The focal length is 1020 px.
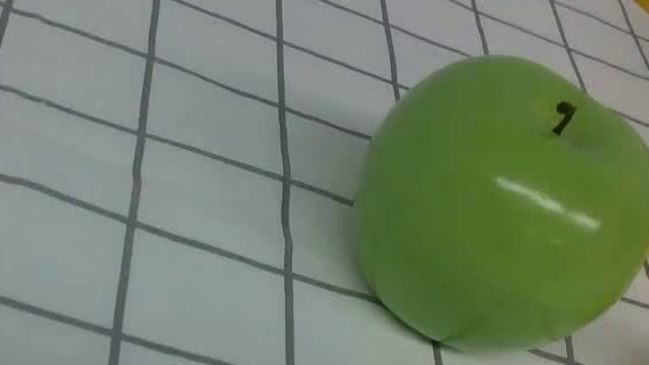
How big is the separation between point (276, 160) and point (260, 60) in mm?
50

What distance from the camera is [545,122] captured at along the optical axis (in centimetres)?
27.6

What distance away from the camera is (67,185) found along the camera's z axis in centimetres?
27.0

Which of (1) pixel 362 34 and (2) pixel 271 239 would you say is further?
(1) pixel 362 34

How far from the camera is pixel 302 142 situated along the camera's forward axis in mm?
337

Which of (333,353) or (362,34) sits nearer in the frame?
(333,353)

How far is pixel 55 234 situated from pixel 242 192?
0.07 meters

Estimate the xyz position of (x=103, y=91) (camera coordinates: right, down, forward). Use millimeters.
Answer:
(-66, -28, 305)

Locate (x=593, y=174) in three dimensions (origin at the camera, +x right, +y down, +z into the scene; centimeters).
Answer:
(6.6, -0.1, 27.2)

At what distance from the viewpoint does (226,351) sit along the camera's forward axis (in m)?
0.26

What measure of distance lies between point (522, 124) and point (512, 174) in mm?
15

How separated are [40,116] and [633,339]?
20.3 cm

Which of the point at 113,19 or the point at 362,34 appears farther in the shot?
the point at 362,34

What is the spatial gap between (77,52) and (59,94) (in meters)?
0.02

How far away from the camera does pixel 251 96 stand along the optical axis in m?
0.34

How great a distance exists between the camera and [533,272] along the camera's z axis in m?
0.27

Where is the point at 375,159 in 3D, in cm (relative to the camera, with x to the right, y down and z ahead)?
(1.4, -0.6, 29.1)

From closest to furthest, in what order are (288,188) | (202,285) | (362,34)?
1. (202,285)
2. (288,188)
3. (362,34)

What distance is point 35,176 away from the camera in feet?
0.87

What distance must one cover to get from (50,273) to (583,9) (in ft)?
1.15

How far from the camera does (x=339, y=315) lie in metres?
0.29

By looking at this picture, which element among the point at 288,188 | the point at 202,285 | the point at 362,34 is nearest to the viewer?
the point at 202,285

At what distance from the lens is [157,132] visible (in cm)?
30.4
